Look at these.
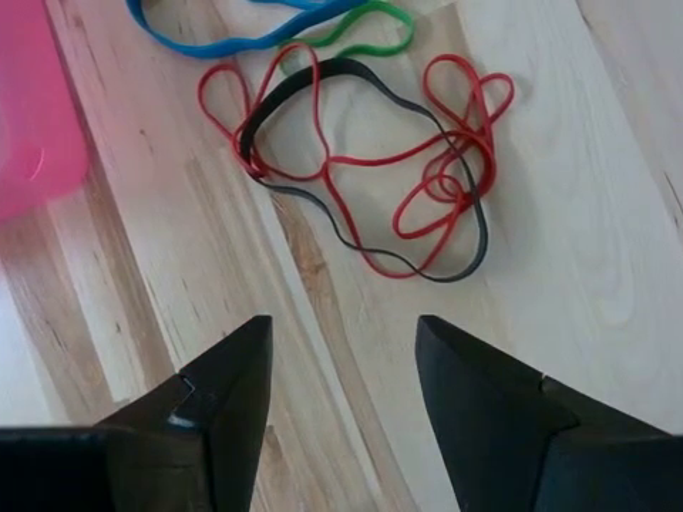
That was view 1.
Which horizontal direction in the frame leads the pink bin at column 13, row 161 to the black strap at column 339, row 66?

right

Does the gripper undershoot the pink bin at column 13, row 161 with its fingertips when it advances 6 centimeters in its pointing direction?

yes

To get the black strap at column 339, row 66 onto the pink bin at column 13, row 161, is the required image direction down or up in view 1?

down

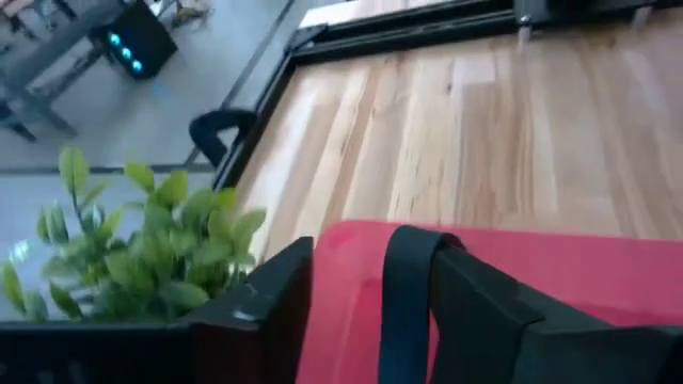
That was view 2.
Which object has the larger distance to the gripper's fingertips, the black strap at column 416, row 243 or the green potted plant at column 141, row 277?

the green potted plant

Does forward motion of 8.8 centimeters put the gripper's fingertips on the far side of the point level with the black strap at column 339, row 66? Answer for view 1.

no

